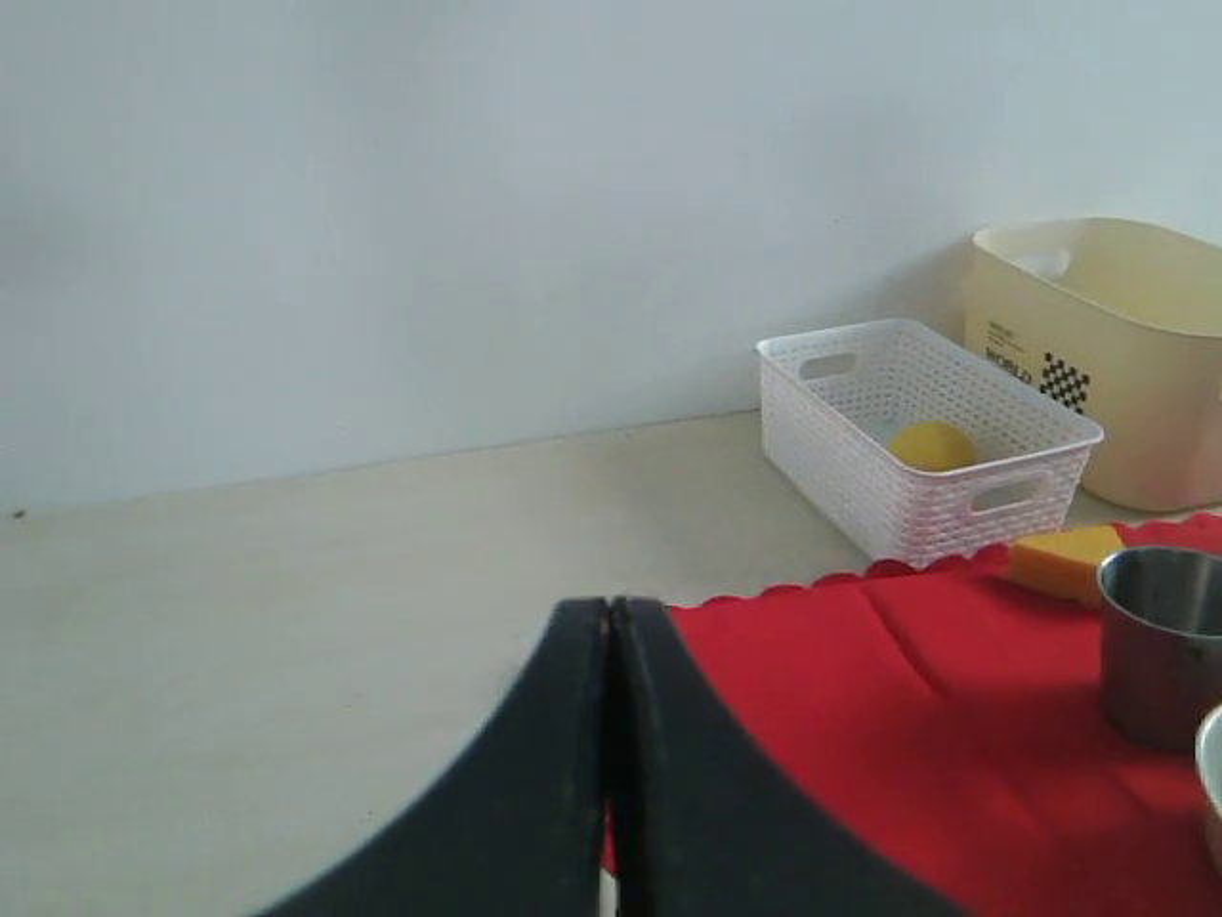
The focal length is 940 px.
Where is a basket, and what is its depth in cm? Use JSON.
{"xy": [842, 390], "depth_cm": 76.8}
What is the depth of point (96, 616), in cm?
58.7
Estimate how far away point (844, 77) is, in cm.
69.4
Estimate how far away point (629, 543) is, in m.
0.644
